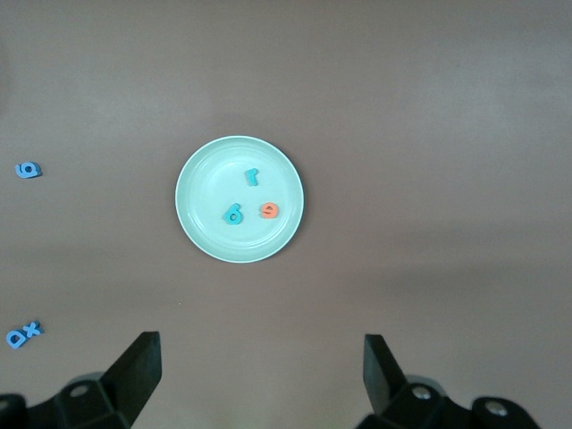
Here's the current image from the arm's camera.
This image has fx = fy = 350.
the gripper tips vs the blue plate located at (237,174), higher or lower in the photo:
Lower
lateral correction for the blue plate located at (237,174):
Left
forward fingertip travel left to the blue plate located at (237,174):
39.6 cm
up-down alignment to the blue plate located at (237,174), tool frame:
Up: 8.0 cm
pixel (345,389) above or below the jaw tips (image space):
Below
